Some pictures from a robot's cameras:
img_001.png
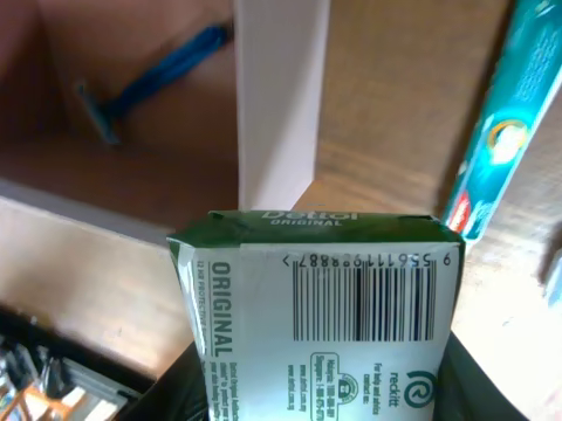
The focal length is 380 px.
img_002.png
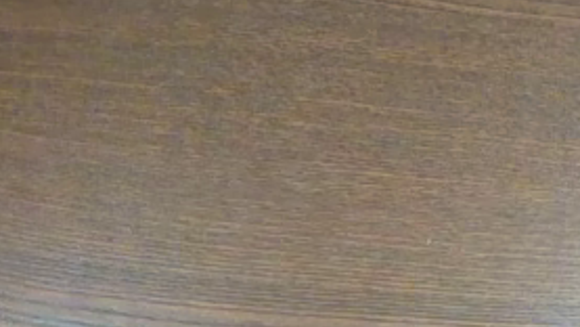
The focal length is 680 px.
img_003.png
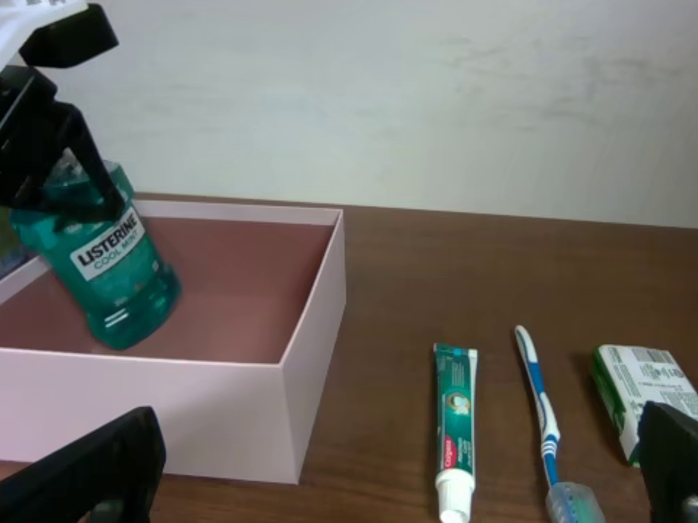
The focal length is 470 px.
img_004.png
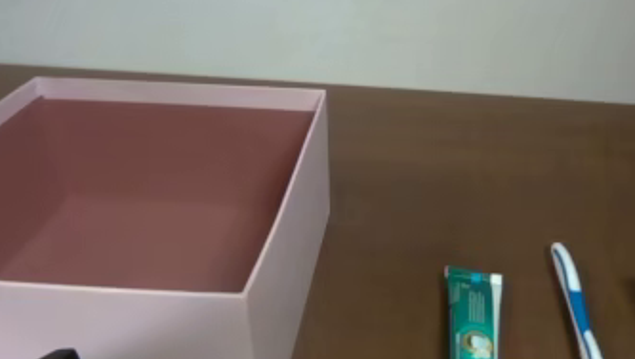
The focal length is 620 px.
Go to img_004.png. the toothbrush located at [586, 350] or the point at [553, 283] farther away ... the point at [553, 283]
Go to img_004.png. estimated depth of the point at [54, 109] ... 42 centimeters
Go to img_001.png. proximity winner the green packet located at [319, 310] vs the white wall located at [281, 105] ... the green packet
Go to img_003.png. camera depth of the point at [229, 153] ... 64 centimeters
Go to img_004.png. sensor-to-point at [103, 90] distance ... 42 centimeters
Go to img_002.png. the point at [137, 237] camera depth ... 32 centimeters
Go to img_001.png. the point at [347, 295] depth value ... 7 centimeters
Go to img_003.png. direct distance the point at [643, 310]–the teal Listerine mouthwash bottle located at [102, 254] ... 45 centimeters
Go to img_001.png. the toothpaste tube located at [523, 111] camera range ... 16 centimeters
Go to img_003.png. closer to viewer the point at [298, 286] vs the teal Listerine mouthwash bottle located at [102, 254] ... the teal Listerine mouthwash bottle located at [102, 254]
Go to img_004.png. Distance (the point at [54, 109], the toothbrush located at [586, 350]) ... 36 centimeters
